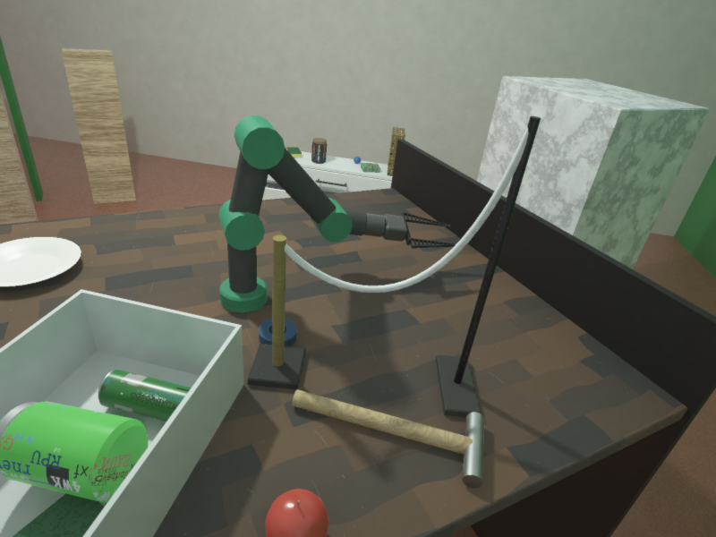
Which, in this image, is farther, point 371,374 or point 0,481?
point 371,374

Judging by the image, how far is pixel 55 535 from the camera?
1.571ft

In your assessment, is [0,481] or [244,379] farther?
[244,379]

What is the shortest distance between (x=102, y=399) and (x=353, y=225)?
0.545 m

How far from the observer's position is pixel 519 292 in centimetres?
104.6

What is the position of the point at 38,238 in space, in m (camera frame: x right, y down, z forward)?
(-0.692, -0.065, 0.991)

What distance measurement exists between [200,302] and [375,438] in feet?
1.449

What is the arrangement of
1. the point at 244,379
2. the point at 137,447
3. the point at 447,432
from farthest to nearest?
the point at 244,379 > the point at 447,432 > the point at 137,447

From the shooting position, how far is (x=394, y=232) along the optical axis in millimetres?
976

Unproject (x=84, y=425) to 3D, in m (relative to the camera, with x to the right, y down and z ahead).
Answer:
(-0.298, 0.171, 0.498)

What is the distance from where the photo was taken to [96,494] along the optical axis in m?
0.475

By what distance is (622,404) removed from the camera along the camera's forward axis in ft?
2.536

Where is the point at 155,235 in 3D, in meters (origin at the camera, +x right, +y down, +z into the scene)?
(-0.487, -0.078, 1.097)

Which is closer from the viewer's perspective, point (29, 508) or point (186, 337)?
point (29, 508)

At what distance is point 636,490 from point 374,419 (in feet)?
1.996

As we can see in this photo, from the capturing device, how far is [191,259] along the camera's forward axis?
40.34 inches

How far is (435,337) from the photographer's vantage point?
87.4cm

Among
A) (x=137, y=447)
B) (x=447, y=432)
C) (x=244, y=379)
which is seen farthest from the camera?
(x=244, y=379)

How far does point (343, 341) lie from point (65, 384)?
441mm

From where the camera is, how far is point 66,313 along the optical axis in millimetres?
668

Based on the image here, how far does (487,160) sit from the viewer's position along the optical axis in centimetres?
195.6

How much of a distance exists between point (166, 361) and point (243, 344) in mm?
131

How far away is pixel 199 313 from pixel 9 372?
0.316 m
